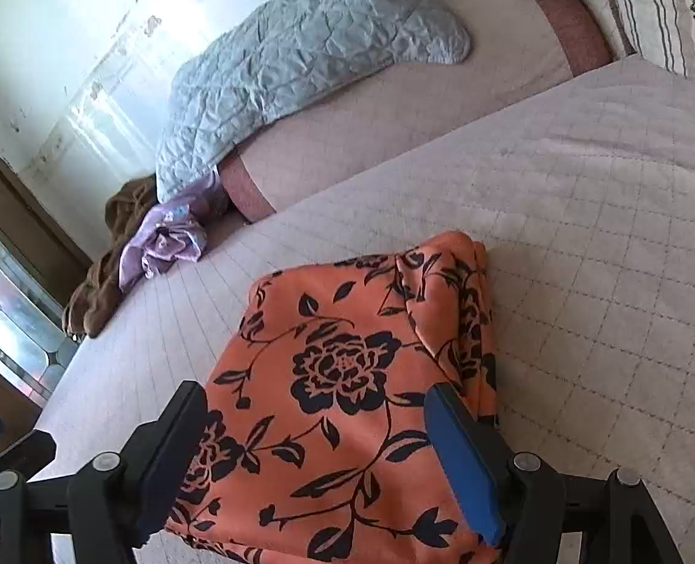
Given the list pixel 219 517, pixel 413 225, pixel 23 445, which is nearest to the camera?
pixel 23 445

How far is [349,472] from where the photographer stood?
170 mm

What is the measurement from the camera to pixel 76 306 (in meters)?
0.773

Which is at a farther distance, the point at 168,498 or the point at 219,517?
the point at 219,517

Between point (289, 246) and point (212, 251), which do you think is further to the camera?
point (212, 251)

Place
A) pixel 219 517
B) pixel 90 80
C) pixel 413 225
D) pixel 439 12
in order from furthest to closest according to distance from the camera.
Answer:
1. pixel 90 80
2. pixel 439 12
3. pixel 413 225
4. pixel 219 517

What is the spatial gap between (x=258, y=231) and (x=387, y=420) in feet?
1.708

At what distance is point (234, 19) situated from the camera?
0.713 m

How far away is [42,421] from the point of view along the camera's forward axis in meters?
0.586

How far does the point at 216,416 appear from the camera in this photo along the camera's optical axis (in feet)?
0.768

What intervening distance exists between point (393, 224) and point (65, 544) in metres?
0.557

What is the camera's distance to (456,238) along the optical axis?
280 mm

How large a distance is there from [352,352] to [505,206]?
215 mm

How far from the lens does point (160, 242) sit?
0.682m

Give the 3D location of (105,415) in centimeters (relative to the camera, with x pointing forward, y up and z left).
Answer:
(44.8, -19.9, 35.2)

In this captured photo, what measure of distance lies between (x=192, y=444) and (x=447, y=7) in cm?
65.7

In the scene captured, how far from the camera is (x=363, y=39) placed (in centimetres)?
47.1

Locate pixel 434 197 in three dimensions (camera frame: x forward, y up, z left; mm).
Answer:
(416, 95, -100)

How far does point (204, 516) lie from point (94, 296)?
798mm

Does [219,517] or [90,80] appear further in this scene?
[90,80]

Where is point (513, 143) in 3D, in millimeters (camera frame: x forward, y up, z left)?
(409, 167, -205)

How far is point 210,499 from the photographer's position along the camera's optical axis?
0.598ft

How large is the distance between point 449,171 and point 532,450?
0.349 metres
